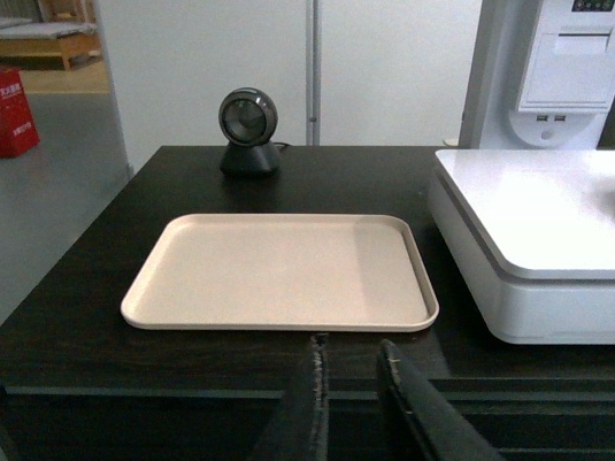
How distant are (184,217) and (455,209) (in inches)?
13.22

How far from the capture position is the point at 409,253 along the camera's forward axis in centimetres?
53.4

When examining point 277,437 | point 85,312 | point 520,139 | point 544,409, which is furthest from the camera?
point 520,139

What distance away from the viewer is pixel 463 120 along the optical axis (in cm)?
72.8

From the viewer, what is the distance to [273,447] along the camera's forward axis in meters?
0.071

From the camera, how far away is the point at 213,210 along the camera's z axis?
0.648 m

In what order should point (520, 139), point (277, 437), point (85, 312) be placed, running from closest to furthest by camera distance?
point (277, 437), point (85, 312), point (520, 139)

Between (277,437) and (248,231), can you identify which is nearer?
(277,437)

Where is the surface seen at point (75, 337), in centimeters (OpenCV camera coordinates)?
(-21.3, 9.8, 41.9)

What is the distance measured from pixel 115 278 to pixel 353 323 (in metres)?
0.268

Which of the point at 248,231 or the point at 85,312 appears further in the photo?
the point at 248,231

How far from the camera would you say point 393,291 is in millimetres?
472

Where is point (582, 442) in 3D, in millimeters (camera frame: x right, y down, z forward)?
(239, 185, 391)

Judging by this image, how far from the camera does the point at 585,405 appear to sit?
37.6 cm

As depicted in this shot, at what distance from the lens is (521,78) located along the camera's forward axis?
0.601 meters

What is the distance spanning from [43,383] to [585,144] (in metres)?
0.742

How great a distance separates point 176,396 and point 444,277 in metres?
0.293

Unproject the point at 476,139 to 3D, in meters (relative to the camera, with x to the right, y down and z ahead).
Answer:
(0.249, -0.134, 0.688)

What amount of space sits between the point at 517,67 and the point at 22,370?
64.9 centimetres

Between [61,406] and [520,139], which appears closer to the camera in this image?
[61,406]

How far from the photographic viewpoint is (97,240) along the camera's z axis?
0.577 meters

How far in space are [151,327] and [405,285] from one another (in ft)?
0.834

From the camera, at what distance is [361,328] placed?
0.414 m
